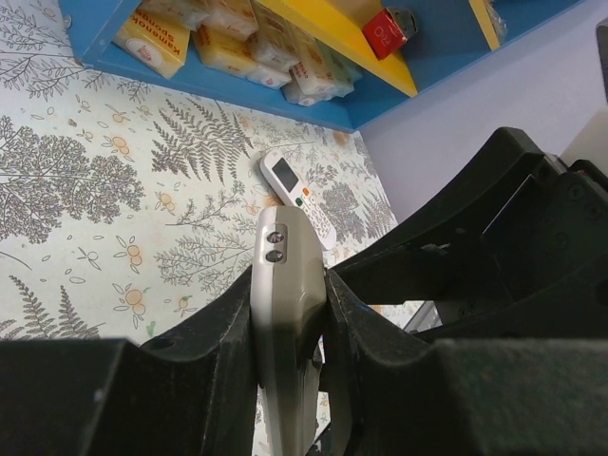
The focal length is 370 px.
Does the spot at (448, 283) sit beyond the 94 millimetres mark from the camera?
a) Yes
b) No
a
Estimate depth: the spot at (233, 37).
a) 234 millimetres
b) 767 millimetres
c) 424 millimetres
c
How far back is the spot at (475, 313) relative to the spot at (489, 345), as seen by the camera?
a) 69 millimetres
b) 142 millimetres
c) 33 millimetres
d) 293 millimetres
b
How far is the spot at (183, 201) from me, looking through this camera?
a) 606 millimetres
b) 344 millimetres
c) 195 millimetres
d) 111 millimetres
b
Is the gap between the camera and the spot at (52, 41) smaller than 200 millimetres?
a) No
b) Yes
a
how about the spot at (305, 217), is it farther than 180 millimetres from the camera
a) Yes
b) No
b
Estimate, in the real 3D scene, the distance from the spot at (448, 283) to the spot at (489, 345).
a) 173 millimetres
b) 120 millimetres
a
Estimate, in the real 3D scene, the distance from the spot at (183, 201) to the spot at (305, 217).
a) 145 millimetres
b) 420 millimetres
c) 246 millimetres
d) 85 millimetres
c
